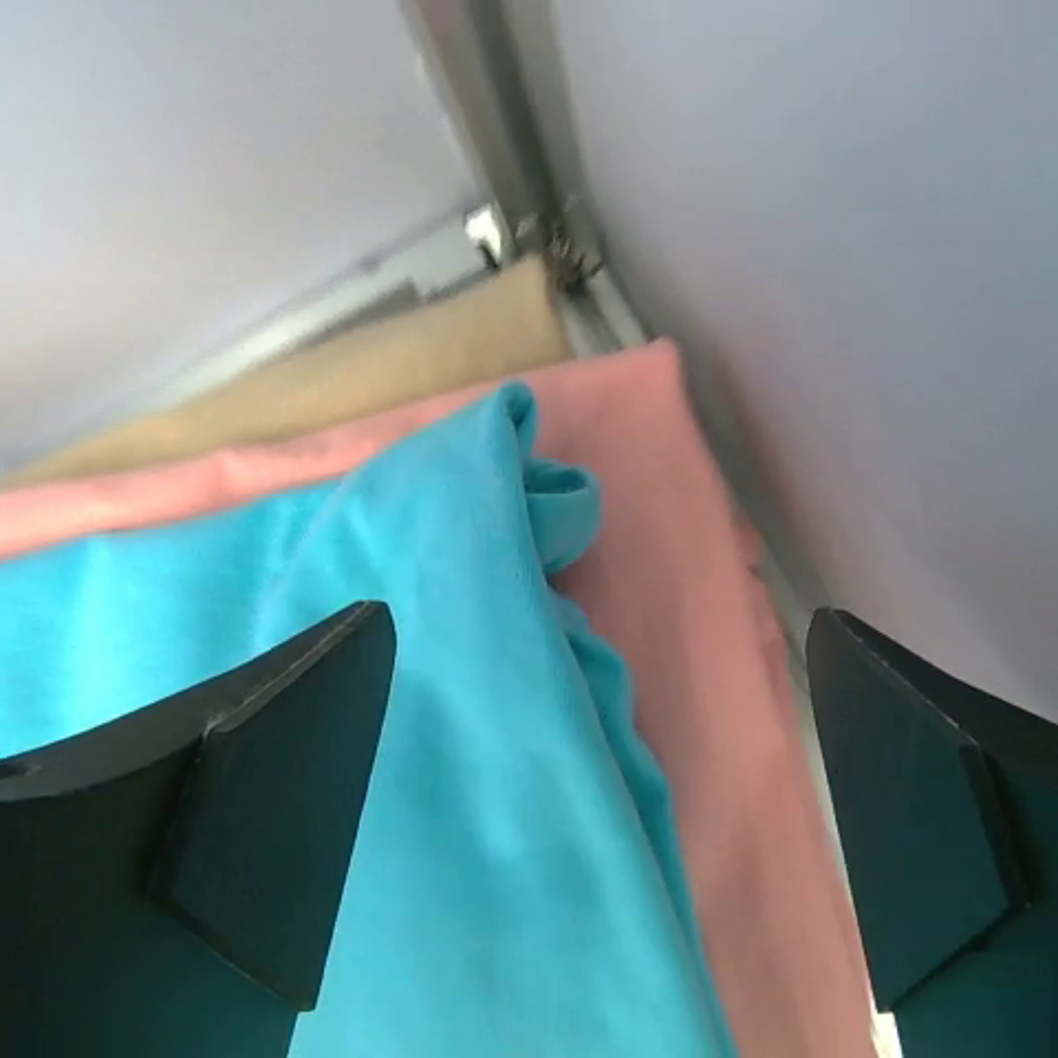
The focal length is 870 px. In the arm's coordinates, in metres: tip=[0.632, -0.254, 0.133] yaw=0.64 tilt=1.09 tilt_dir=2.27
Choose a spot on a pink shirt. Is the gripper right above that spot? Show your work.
Pink shirt: at (739, 728)
Where the gripper would land: (612, 647)
Gap right in the picture ≈ 0.027 m
Gap up in the picture ≈ -0.017 m
Picture right, in the arm's axes = (cos(yaw), sin(yaw)) = (cos(0.64), sin(0.64)) = (0.802, 0.597)
Picture up, in the arm's axes = (-sin(yaw), cos(yaw)) = (-0.597, 0.802)
Move = gap right · picture right + gap up · picture up = 0.027 · (0.802, 0.597) + (-0.017) · (-0.597, 0.802) = (0.032, 0.002) m
Target = tip + move = (0.632, -0.254) + (0.032, 0.002) = (0.664, -0.252) m
Length of the move = √(0.032² + 0.002²) = 0.032 m
Lined up (within 0.02 m)? 0.032 ≥ 0.02, so no
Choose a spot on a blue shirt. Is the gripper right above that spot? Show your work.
Blue shirt: at (479, 761)
Where the gripper would land: (612, 647)
Gap right in the picture ≈ -0.024 m
Gap up in the picture ≈ -0.022 m
Picture right, in the arm's axes = (cos(yaw), sin(yaw)) = (cos(0.64), sin(0.64)) = (0.802, 0.597)
Picture up, in the arm's axes = (-sin(yaw), cos(yaw)) = (-0.597, 0.802)
Move = gap right · picture right + gap up · picture up = -0.024 · (0.802, 0.597) + (-0.022) · (-0.597, 0.802) = (-0.006, -0.032) m
Target = tip + move = (0.632, -0.254) + (-0.006, -0.032) = (0.626, -0.286) m
Length of the move = √((-0.006)² + (-0.032)²) = 0.033 m
Lined up (within 0.02 m)? 0.033 ≥ 0.02, so no
